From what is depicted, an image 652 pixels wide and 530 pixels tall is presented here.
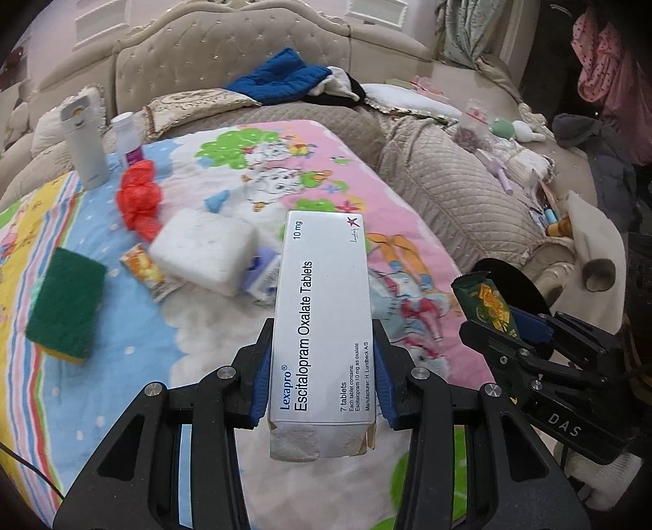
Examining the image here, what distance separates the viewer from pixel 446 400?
0.204 feet

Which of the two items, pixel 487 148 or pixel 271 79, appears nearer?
pixel 487 148

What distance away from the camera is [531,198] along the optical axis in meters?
0.783

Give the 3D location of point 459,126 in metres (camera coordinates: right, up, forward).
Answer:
(0.669, 0.693, 0.990)

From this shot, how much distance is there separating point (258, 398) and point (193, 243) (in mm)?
148

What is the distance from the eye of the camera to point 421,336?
0.653 ft

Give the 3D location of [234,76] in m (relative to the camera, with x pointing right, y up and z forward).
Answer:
(-0.505, 1.057, 1.043)

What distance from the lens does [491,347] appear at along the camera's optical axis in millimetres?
115

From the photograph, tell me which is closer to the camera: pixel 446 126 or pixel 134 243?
pixel 134 243

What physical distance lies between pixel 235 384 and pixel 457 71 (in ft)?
7.017

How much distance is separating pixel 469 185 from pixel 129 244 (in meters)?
0.958

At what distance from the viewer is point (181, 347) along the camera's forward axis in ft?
0.543

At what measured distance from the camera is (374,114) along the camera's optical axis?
1.187 m

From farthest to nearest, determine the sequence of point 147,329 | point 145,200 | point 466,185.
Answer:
point 466,185 → point 145,200 → point 147,329

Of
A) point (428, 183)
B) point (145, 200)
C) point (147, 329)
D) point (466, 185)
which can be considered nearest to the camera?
point (147, 329)

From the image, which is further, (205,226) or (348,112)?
(348,112)

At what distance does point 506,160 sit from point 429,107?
1.913ft

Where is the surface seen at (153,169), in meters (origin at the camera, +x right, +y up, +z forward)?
(-0.204, 0.114, 0.231)

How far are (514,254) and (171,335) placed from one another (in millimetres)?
846

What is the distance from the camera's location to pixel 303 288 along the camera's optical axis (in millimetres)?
109

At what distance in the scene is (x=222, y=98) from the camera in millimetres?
794

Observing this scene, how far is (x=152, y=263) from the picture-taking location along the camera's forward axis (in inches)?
7.78

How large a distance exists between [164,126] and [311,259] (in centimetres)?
95.4
